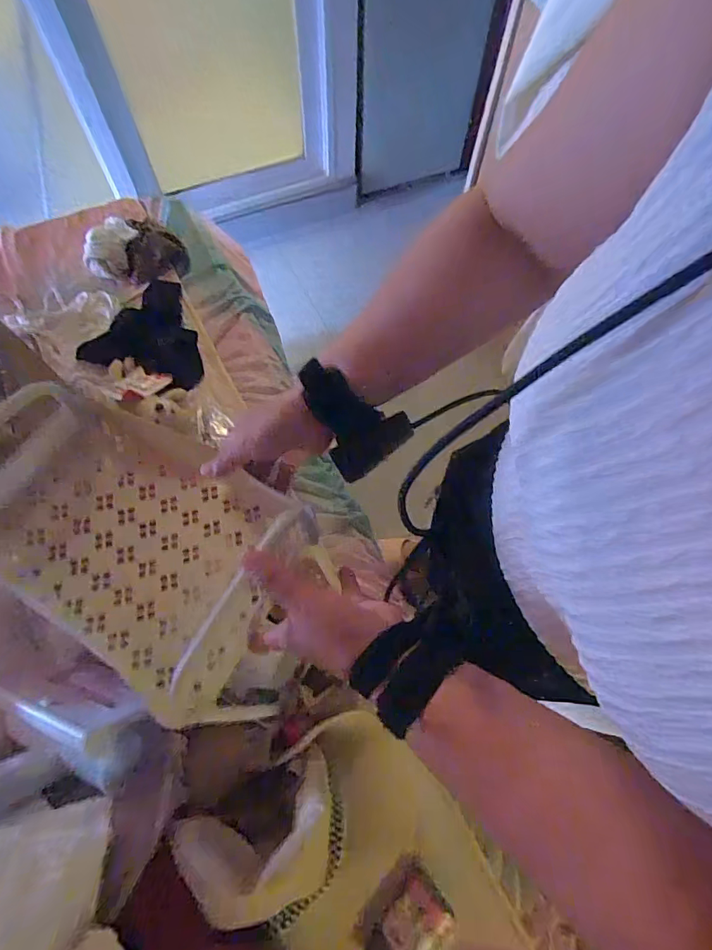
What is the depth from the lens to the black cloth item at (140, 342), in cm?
79.5
